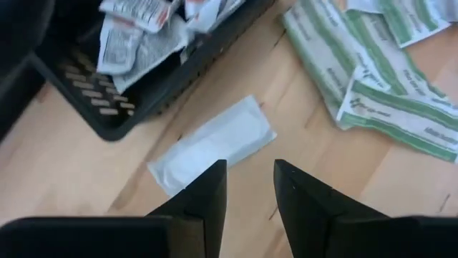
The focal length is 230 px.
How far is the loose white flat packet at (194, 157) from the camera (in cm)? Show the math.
Actual span ~ 8.6 cm
Opposite edges: (156, 181), (265, 115)
Apparent span = sqrt((265 - 156)**2 + (181 - 115)**2) = 127 px
Depth = focal length * actual span / apparent span = 230 * 8.6 / 127 = 15.6 cm
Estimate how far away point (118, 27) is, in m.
0.153
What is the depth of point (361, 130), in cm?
15.0
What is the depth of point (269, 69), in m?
0.158
